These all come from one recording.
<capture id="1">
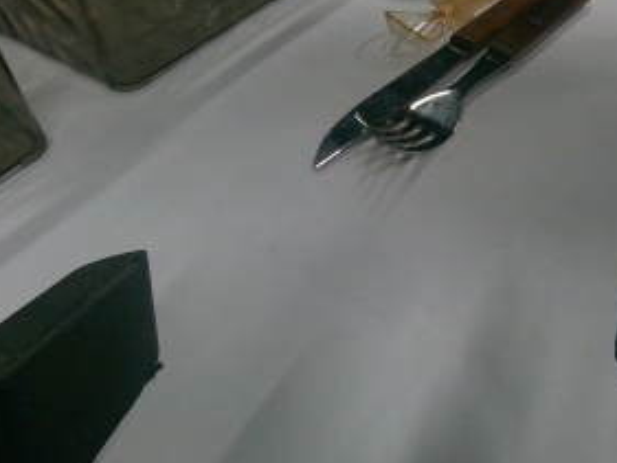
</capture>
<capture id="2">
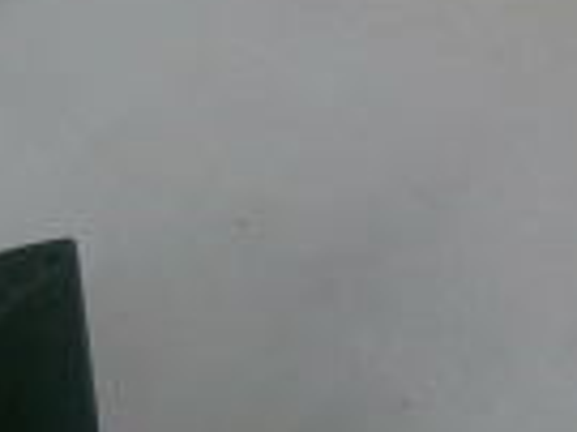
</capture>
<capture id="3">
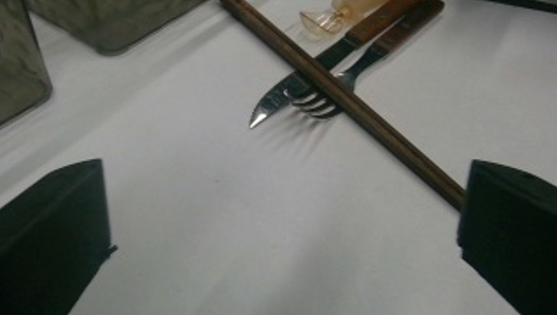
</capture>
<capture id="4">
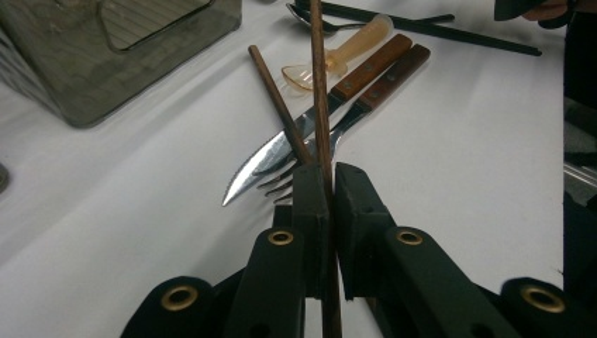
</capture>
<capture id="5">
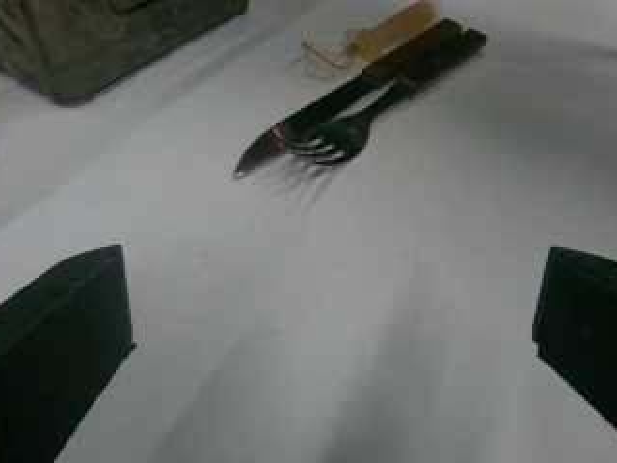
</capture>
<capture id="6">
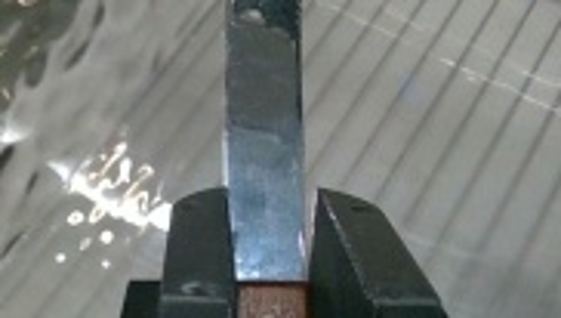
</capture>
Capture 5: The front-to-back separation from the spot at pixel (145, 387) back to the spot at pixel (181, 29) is 0.109 metres.
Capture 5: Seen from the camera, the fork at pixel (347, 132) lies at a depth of 0.205 metres.
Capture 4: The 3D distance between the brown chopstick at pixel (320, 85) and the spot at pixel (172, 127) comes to 0.100 metres.
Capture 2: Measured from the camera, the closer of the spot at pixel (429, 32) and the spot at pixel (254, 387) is the spot at pixel (254, 387).
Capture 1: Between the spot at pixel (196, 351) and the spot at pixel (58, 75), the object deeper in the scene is the spot at pixel (58, 75).
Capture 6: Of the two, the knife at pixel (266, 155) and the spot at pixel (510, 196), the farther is the spot at pixel (510, 196).
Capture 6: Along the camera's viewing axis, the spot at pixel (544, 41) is 0.223 metres out.
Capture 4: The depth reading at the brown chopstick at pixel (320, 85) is 0.126 metres.
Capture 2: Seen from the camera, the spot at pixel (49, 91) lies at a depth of 0.170 metres.
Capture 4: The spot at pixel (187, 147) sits 0.174 metres from the camera.
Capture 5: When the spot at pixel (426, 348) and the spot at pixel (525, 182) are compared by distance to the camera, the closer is the spot at pixel (426, 348).
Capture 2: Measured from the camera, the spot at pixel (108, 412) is 0.134 metres away.
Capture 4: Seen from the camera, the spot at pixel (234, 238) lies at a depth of 0.149 metres.
